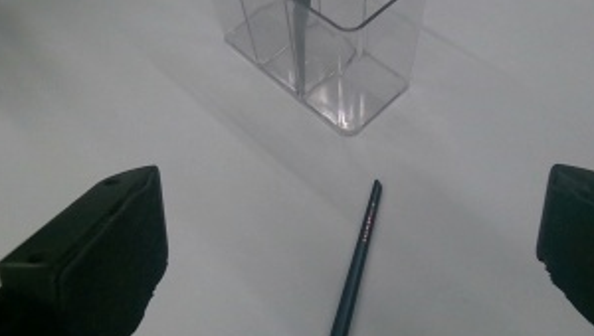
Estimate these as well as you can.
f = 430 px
1. quick q: point (325,109) under 0.1 meters from the cam? Answer yes or no.
no
2. Does point (238,129) appear closer to the camera than point (355,224) in this picture? Answer yes or no.
no
3. What's the z-distance of point (545,68) from the camera? A rough figure will do.
0.27 meters
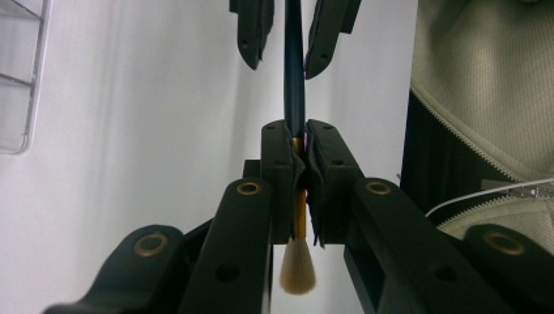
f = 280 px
4. quick q: point (520,162) under 0.3 meters from the cam? Answer yes or no.
yes
5. Does point (312,198) appear closer to the camera than point (167,144) in this picture? Answer yes or no.
yes
6. What's the z-distance of point (46,81) from the camera? A rough figure will do.
0.18 meters
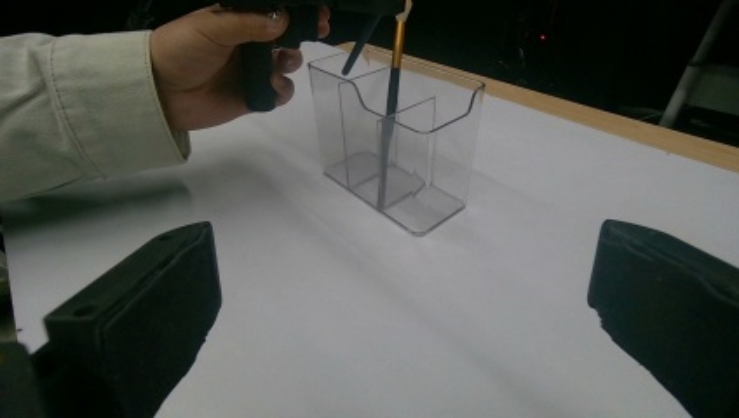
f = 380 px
7. quick q: point (387,180) under 0.2 meters from the cam? Answer yes or no.
no
8. Does point (506,89) appear closer to the camera than point (338,94) in this picture? Answer yes or no.
no
9. What's the z-distance of point (685,60) from the camera? A rough figure will do.
1.68 meters
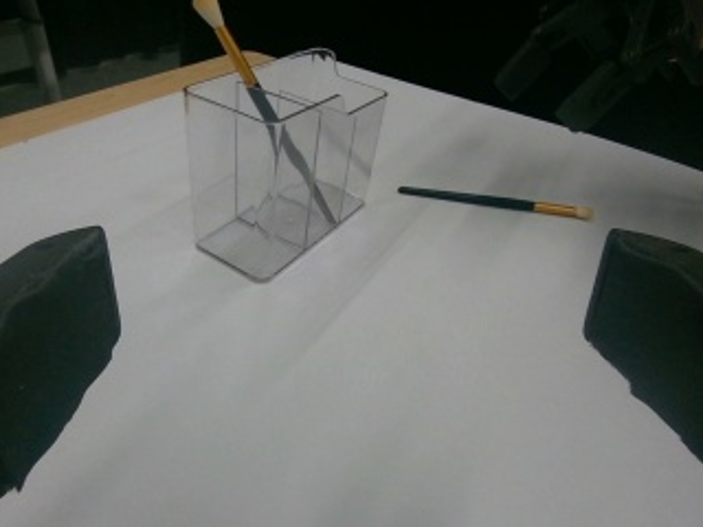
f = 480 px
10. quick q: point (29,499) under 0.07 meters from the cam? Answer yes or no.
no
11. Does point (299,218) appear closer to the camera than point (442,442) in this picture? Answer yes or no.
no
12. What's the z-distance of point (110,407) from the camera? A rough figure will do.
0.21 meters
